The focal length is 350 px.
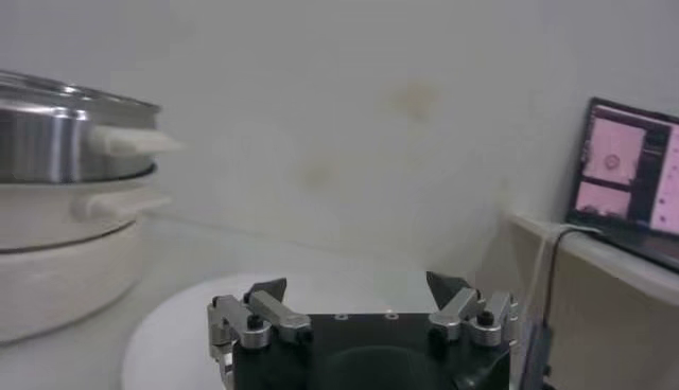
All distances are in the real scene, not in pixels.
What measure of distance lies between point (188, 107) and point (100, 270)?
40.1 cm

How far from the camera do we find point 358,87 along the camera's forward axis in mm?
672

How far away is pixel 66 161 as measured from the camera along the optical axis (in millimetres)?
291

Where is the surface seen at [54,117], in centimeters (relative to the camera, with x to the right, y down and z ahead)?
(-22.8, -6.7, 27.5)

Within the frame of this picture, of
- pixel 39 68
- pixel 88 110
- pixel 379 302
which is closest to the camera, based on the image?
pixel 88 110

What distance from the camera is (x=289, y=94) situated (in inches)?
26.25

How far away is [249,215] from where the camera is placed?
0.701m

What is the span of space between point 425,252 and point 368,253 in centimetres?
12.3

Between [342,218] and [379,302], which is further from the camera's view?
[342,218]

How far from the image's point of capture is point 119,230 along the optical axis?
1.230ft

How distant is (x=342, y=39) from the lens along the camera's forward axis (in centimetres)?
65.6

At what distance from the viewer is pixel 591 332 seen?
80.6 centimetres

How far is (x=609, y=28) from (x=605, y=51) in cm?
4.4

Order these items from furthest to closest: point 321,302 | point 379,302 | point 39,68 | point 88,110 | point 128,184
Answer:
point 39,68
point 379,302
point 321,302
point 128,184
point 88,110

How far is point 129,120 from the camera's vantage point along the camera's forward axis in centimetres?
34.3

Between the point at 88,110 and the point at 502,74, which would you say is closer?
the point at 88,110

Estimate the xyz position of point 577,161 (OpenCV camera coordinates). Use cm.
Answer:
(48.2, -8.2, 70.8)

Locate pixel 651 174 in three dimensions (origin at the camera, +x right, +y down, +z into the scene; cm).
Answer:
(64.0, -5.6, 71.4)

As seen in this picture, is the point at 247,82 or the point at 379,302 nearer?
the point at 379,302

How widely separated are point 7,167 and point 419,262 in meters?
0.656

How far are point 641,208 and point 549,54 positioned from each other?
1.206 feet

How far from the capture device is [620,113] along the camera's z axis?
71.2cm

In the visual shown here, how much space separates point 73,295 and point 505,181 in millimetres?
728
